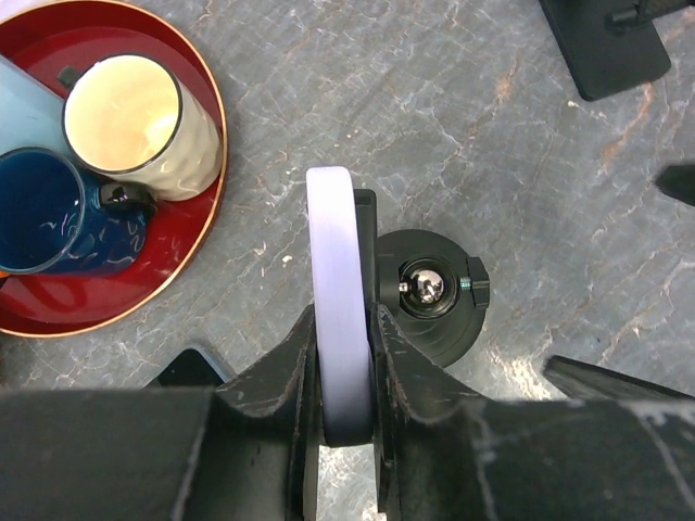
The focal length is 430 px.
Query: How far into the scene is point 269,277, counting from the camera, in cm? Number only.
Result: 35.5
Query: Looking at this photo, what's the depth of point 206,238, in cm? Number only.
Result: 36.5
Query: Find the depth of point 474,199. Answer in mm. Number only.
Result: 344
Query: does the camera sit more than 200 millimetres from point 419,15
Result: Yes
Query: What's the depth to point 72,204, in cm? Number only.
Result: 34.6
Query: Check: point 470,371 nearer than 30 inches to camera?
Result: Yes
